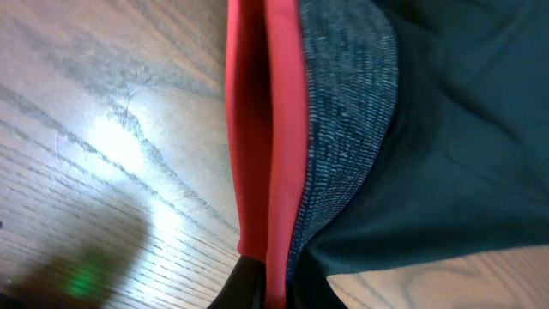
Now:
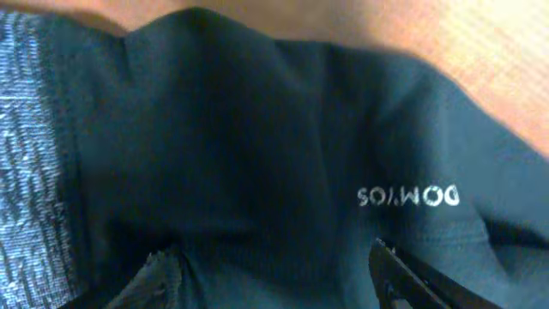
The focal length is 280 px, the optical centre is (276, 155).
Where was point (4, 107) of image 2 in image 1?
out of view
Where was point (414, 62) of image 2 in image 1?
out of view
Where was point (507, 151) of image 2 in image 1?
out of view
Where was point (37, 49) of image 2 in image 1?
out of view
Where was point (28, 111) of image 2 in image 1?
out of view
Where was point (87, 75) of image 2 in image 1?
out of view
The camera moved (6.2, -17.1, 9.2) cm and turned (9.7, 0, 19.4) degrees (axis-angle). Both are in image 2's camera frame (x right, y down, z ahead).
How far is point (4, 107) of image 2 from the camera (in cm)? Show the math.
Match in image 1: out of view, so can't triangulate
Estimated depth ≈ 8.2 cm
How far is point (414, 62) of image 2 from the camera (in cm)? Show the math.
Match in image 1: out of view, so can't triangulate
Estimated depth ≈ 12.0 cm
